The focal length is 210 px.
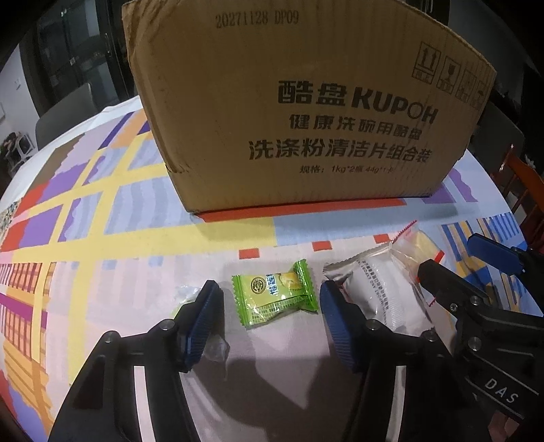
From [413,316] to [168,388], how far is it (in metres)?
0.117

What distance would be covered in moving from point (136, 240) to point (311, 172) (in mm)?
143

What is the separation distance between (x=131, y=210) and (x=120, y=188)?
4.5cm

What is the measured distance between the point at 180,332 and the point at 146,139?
0.879ft

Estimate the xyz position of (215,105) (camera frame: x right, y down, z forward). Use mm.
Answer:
(-25, -59, 83)

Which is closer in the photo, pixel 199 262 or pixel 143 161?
pixel 199 262

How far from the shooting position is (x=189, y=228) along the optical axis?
150 millimetres

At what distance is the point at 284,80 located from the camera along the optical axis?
0.076m

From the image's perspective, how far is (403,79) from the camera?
0.070 metres

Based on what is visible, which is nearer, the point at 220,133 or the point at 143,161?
the point at 220,133

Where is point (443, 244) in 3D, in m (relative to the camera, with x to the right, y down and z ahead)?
(0.155, 0.012, 0.138)

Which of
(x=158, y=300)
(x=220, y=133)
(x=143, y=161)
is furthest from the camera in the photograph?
(x=143, y=161)

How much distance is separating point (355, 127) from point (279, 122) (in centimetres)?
4.3

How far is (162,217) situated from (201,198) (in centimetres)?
4.7

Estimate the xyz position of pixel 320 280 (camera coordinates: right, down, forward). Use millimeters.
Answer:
(33, 31, 128)

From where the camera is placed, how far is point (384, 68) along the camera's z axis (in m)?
0.067

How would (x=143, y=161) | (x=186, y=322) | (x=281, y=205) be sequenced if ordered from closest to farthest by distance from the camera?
(x=186, y=322) < (x=281, y=205) < (x=143, y=161)

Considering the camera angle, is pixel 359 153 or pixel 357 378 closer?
pixel 357 378

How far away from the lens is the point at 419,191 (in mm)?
157

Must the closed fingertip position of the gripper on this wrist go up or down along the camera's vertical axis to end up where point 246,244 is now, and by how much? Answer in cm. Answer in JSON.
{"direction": "up", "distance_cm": 2.6}

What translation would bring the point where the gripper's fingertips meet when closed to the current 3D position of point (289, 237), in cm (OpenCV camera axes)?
(1.4, -3.1, 1.5)

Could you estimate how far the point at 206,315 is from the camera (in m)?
0.090

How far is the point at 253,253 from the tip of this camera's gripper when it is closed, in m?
0.024

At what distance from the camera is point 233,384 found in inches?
3.67

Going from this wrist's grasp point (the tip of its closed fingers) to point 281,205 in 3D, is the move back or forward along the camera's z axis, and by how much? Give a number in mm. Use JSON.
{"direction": "forward", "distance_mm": 30}

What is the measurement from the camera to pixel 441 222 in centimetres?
15.1

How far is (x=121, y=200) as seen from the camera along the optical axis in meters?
0.170
